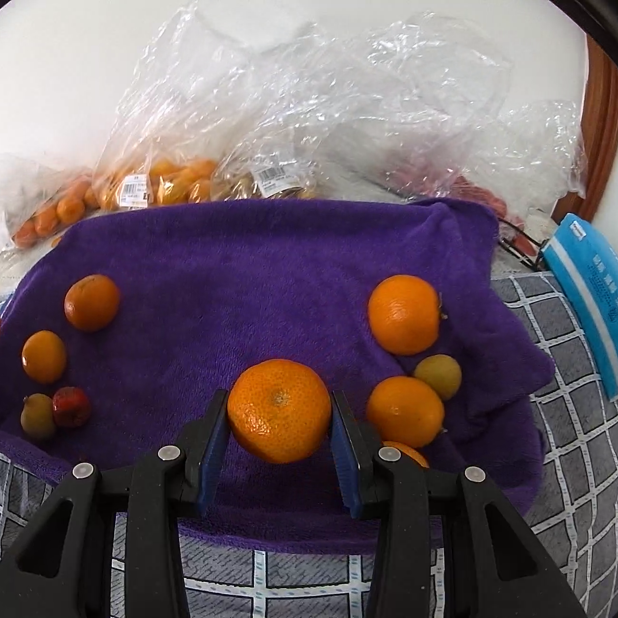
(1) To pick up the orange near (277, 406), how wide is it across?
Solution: It measures about 38mm.
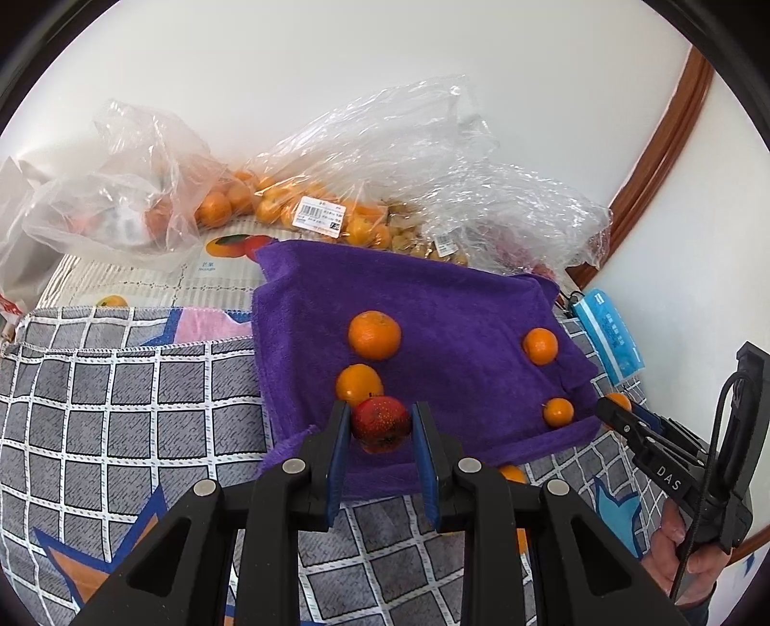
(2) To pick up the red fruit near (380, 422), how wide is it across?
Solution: It measures about 22mm.
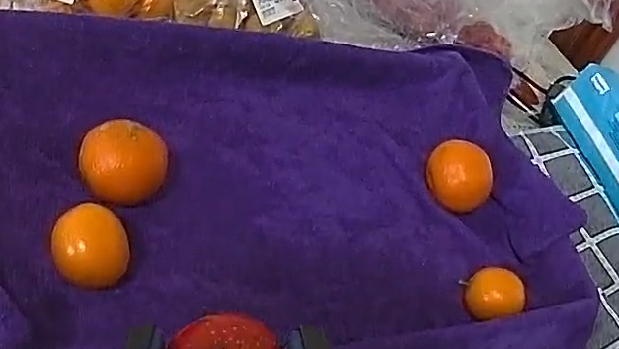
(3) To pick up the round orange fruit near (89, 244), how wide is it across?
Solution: It measures about 31mm.
